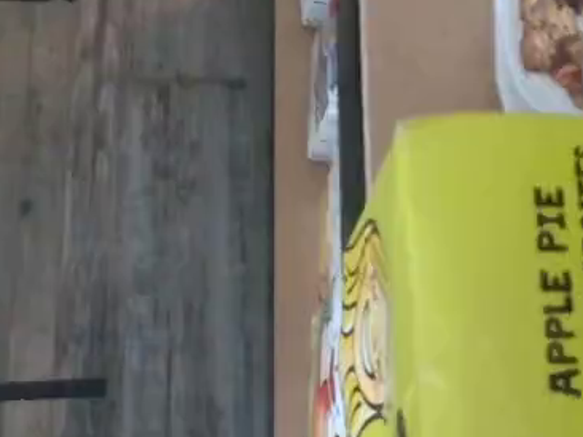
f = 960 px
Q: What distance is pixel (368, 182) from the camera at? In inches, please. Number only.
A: 12.6
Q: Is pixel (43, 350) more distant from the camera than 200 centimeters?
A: no
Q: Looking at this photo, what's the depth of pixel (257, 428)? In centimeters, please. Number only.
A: 100.5
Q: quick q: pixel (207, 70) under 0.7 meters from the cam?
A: no
